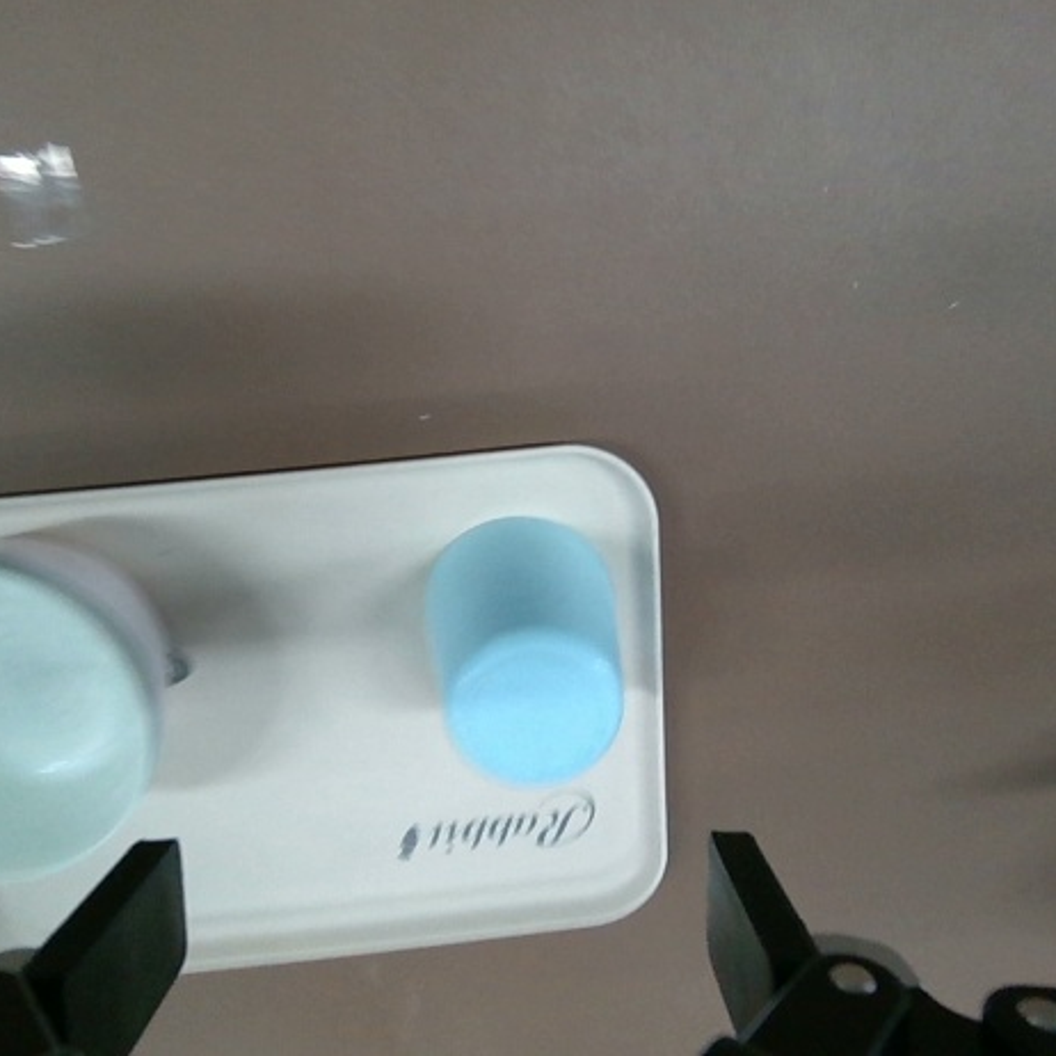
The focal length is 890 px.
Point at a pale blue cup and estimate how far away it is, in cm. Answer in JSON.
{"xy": [547, 643], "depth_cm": 25.4}
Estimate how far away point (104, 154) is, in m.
0.297
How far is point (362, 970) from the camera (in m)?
0.410
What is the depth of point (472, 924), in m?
0.403
